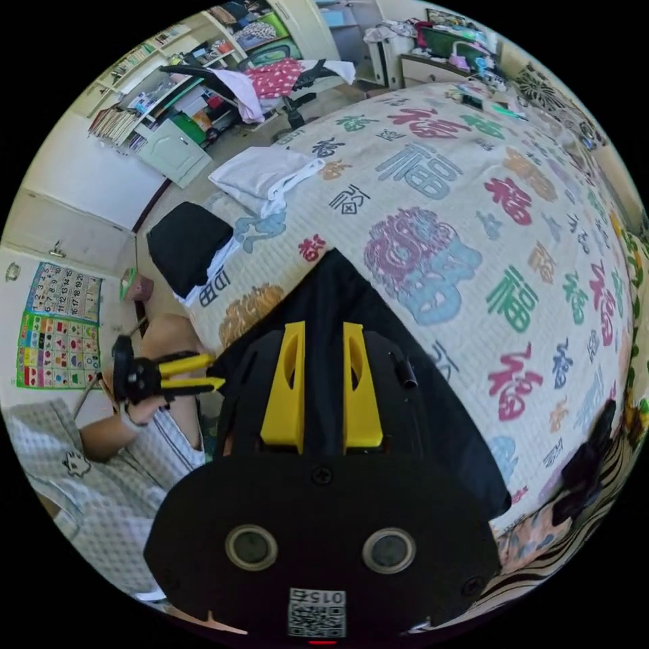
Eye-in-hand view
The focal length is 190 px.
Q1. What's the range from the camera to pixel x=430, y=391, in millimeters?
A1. 225 mm

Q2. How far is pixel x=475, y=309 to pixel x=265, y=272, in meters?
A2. 0.338 m

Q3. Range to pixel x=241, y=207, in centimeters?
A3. 33.7 cm

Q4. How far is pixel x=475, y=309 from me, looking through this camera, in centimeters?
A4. 21.8 cm

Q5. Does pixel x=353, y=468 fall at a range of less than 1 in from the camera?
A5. No

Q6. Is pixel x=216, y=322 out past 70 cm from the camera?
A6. No

